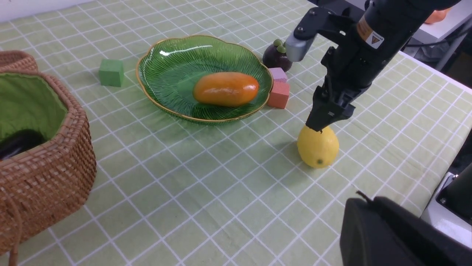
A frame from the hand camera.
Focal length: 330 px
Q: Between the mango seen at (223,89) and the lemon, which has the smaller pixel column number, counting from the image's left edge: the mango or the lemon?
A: the mango
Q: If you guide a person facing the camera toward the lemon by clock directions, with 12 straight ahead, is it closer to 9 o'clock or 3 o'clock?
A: 9 o'clock
